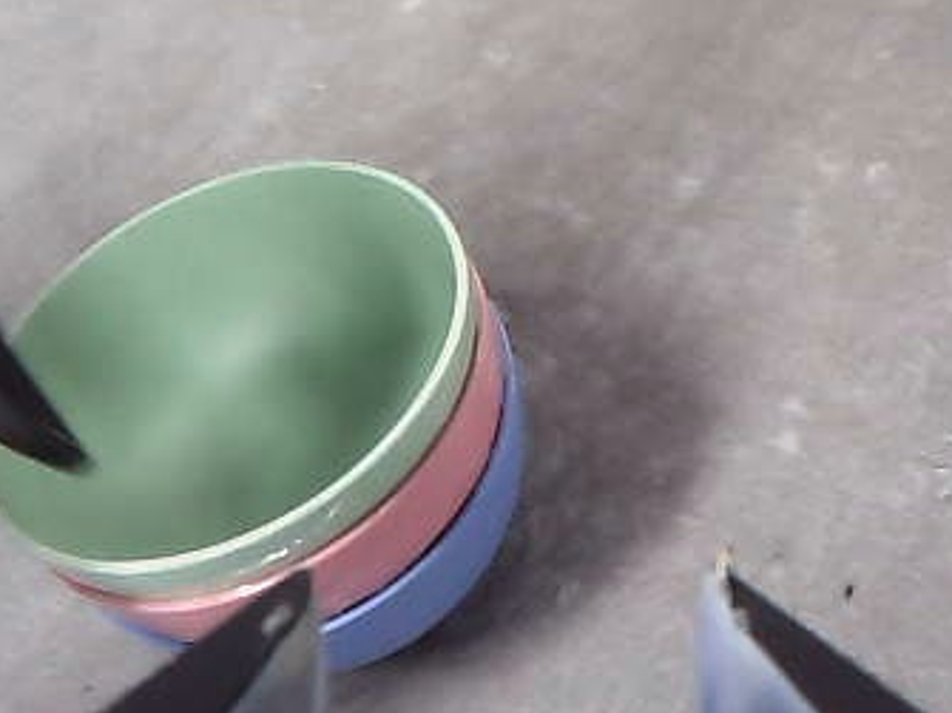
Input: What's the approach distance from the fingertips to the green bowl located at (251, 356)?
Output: 0.294 m
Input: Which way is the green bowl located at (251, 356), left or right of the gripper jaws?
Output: left
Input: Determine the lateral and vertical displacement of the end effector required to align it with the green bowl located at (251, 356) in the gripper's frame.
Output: 0.089 m left, then 0.088 m down
